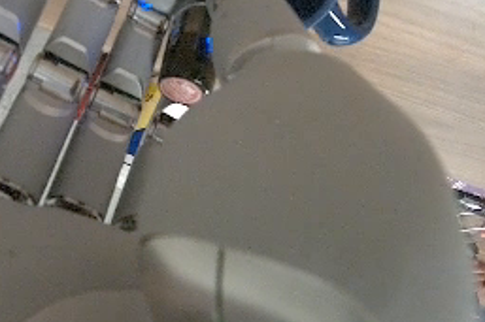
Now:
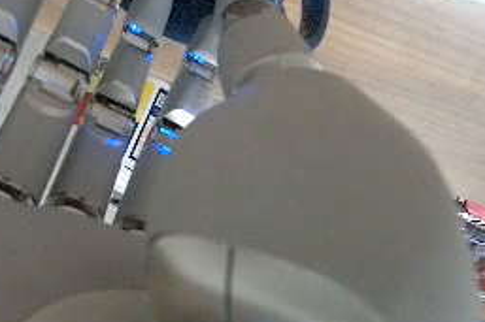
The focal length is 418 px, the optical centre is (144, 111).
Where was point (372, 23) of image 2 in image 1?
[412, 13]
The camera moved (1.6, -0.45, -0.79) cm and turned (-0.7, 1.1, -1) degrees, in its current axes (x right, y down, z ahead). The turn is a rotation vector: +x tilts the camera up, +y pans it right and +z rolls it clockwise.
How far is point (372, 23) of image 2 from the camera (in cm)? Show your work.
Same point in image 1: (412, 13)
Lens distortion: small, but non-square pixels can throw off triangulation
Depth by eye ≈ 28.3 cm
